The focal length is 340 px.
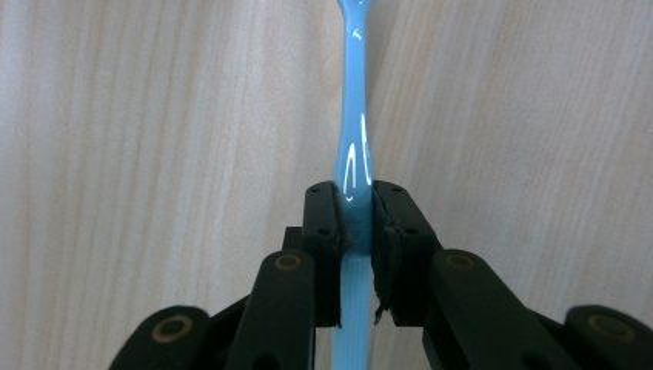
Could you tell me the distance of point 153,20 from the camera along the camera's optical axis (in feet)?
0.40

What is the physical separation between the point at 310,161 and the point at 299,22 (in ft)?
0.17

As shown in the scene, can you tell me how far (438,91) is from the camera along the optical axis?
0.12 metres

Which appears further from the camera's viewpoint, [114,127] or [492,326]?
[114,127]

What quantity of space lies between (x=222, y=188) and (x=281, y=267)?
0.224 feet

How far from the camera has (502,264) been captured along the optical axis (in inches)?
4.97

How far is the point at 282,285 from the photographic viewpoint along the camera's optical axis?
63 millimetres

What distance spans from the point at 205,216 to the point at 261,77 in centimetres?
5.7

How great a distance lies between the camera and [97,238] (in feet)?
0.43

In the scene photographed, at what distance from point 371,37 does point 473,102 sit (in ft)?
0.14

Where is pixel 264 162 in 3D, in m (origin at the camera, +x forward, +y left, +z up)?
(0.127, 0.024, 0.009)

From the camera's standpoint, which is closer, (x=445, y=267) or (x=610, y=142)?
(x=445, y=267)

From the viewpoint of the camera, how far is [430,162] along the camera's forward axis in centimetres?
12.5

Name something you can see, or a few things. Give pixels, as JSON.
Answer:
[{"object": "blue handle", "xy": [354, 145]}]

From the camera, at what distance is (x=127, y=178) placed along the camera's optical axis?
0.13 m

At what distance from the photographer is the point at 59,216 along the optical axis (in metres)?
0.13

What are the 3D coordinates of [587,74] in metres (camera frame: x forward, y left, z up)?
(0.121, -0.095, 0.040)
